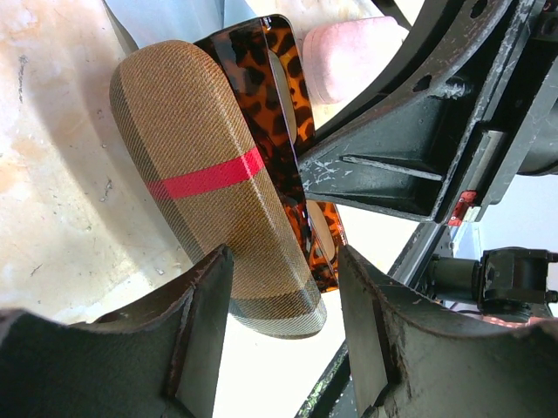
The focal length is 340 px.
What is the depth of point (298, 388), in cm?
28.1
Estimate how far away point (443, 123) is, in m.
0.15
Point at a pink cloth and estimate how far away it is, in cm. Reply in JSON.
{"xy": [345, 54], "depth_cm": 26.3}
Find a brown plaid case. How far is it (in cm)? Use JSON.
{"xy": [180, 124], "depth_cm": 12.8}
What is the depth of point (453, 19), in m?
0.14
